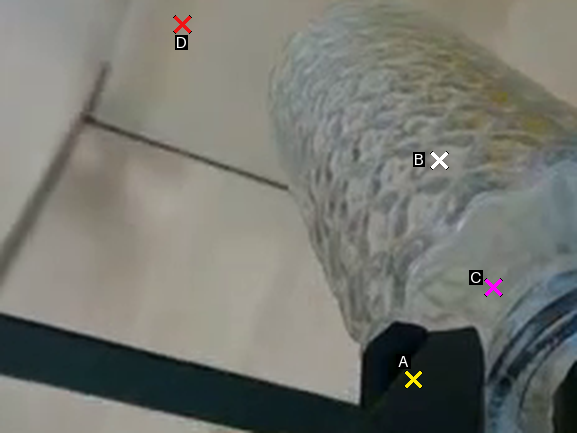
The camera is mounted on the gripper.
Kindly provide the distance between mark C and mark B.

About 0.026 m apart.

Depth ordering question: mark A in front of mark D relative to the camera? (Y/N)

Y

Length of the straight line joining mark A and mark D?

I get 0.190 m.

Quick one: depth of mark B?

0.118 m.

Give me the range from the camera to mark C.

I'd estimate 0.099 m.

